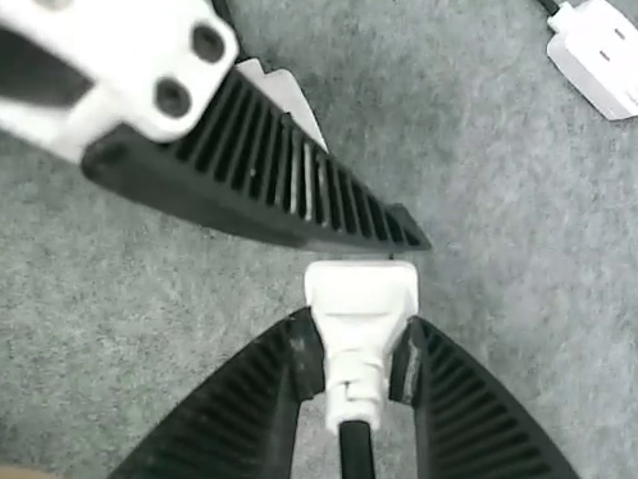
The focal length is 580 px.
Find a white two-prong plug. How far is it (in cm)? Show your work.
Position in the image: (360, 292)
Edges: (361, 261), (361, 420)
Apparent span = 420 − 261 = 159 px
Actual span ≈ 3.4 cm
Depth = focal length × actual span / apparent span = 580 × 3.4 / 159 = 12.4 cm
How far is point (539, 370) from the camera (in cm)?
28.9
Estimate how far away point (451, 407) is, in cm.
10.2
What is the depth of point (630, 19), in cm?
30.0
